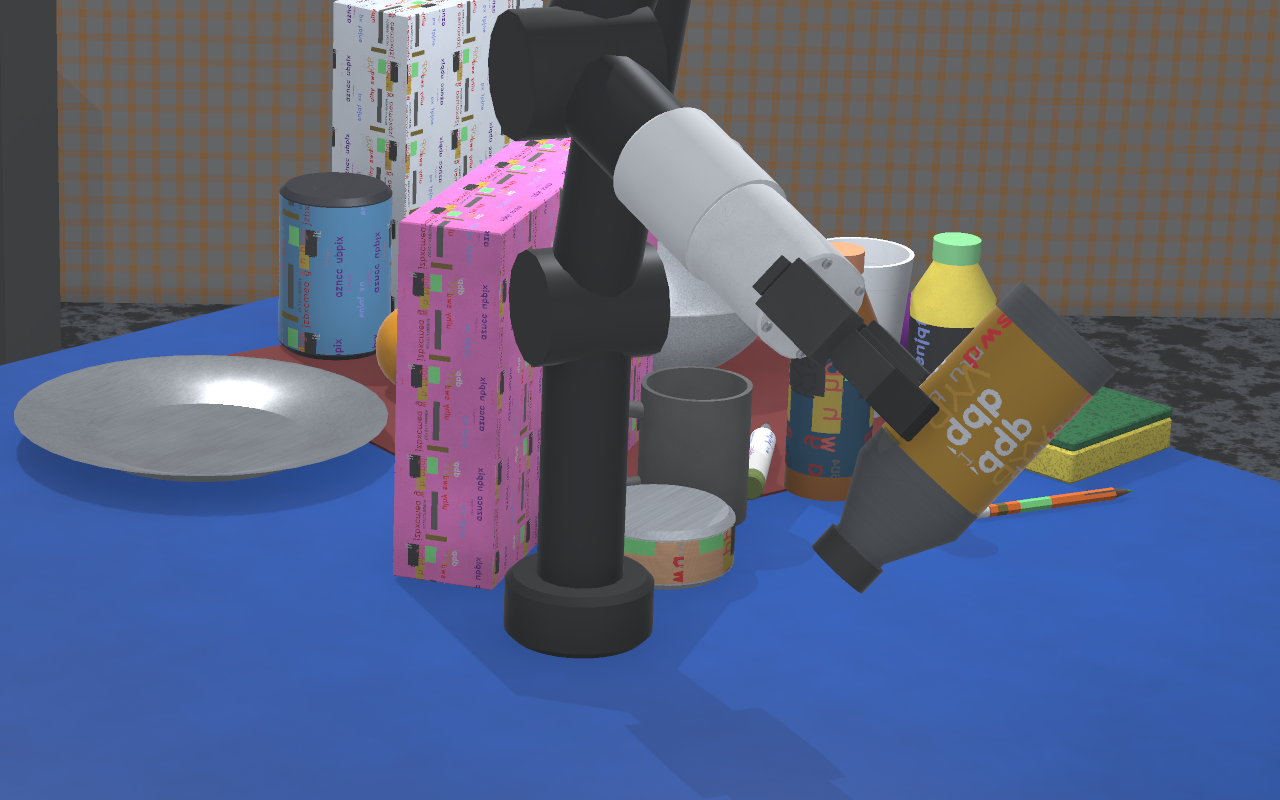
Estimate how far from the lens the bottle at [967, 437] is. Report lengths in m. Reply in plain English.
Estimated at 1.58 metres.
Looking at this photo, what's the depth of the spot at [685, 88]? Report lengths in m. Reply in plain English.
It's roughly 5.64 metres from the lens.
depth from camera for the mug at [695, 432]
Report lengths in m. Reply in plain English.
2.17 metres from the camera.
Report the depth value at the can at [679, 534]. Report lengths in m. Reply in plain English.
2.09 metres from the camera.
